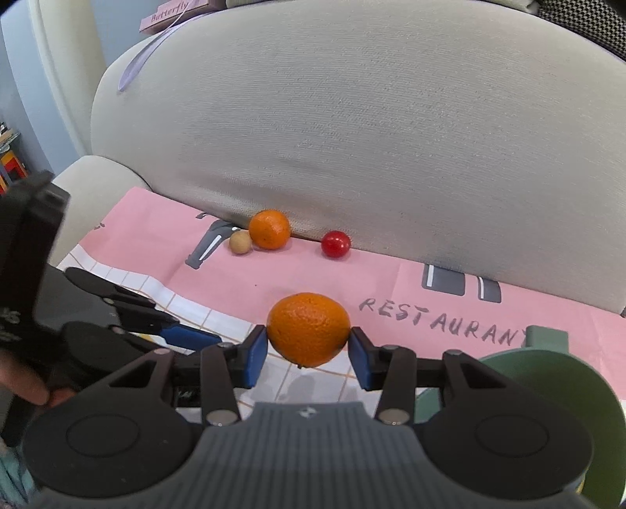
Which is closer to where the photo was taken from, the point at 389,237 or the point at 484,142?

Closer: the point at 484,142

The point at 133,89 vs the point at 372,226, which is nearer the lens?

The point at 372,226 is in front.

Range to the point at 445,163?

0.233 m, roughly.

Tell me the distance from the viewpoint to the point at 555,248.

0.215 m from the camera.

